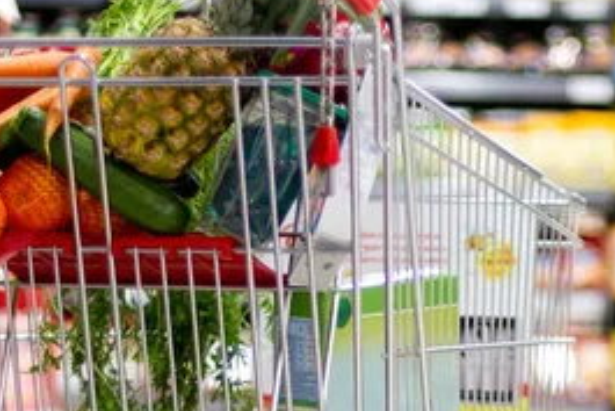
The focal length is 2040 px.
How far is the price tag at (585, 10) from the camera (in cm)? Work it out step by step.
Edge pixels: (556, 7), (614, 6)
Actual span ~ 19.7 cm
Apparent span = sqrt((614 - 556)**2 + (7 - 6)**2) = 58 px
Distance from the camera = focal length * actual span / apparent span = 2040 * 19.7 / 58 = 692.9 cm
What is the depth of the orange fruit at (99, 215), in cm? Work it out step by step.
Edge pixels: (78, 188), (130, 232)
Actual span ~ 7.0 cm
Apparent span = sqrt((130 - 78)**2 + (232 - 188)**2) = 68 px
Distance from the camera = focal length * actual span / apparent span = 2040 * 7.0 / 68 = 210.0 cm
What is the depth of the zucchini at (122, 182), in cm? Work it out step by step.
Edge pixels: (17, 117), (188, 227)
Actual span ~ 20.5 cm
Apparent span = sqrt((188 - 17)**2 + (227 - 117)**2) = 203 px
Distance from the camera = focal length * actual span / apparent span = 2040 * 20.5 / 203 = 206.0 cm
